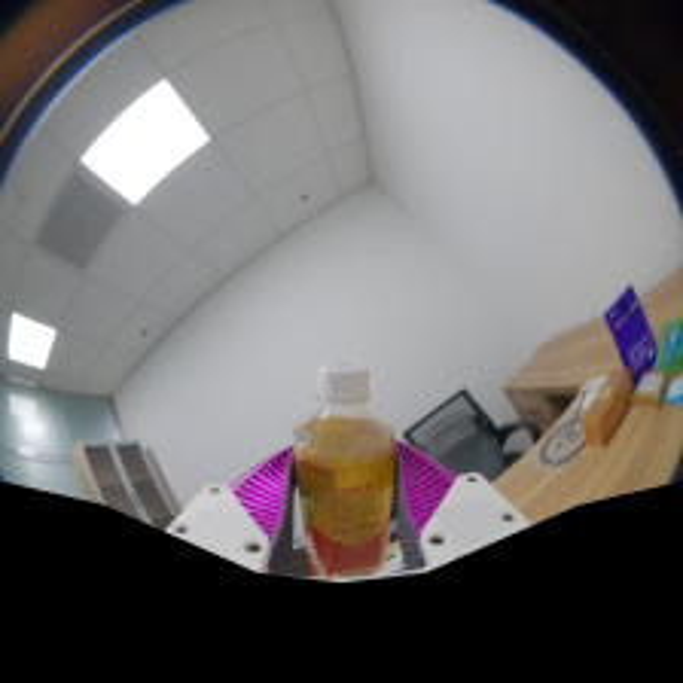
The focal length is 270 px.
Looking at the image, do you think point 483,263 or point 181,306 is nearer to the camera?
point 483,263

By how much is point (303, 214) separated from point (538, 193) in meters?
1.775

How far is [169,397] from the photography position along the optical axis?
1.990 metres

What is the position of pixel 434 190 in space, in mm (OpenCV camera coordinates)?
(576, -944, 1420)

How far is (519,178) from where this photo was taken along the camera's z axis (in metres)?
0.770

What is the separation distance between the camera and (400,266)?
1.879 m

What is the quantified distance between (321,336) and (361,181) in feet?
4.643

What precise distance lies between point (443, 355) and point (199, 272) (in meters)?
1.925

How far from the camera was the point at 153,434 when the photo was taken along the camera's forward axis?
1.947 metres

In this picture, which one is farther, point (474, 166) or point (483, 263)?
point (483, 263)

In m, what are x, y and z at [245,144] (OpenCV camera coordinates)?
(-0.592, -1.182, 1.200)

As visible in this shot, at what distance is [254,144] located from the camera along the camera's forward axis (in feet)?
4.049

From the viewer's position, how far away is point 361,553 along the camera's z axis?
0.116 m

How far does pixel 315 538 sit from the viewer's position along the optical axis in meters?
0.120

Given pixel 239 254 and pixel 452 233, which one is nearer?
pixel 452 233

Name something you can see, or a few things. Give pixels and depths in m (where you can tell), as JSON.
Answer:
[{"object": "white cap", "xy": [346, 385], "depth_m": 0.121}, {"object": "purple box", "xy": [629, 330]}, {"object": "dark office chair", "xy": [455, 431], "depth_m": 1.274}, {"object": "clear bottle", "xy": [343, 474]}, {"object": "bright light panel", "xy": [144, 141]}, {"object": "wooden desk", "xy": [647, 452]}]

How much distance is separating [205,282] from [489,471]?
2353 millimetres

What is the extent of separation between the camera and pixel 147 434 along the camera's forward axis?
195.7 centimetres
